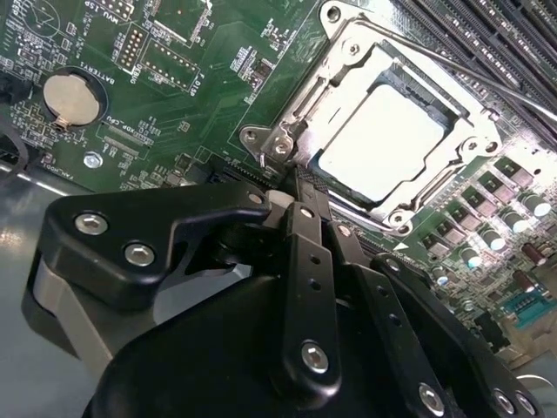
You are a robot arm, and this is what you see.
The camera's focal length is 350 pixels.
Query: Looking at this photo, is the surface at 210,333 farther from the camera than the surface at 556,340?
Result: No
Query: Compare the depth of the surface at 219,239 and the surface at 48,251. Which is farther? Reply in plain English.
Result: I'd go with the surface at 219,239.
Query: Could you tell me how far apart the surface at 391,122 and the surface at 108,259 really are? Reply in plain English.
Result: Estimated: 11.7 cm.
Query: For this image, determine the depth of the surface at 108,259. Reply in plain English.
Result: Somewhere near 6.8 cm.
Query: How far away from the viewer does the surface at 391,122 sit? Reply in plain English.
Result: Somewhere near 14.1 cm.
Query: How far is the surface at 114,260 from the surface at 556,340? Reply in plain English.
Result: About 24.7 cm apart.
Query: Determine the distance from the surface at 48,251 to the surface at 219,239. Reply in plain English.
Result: They're about 4.9 cm apart.
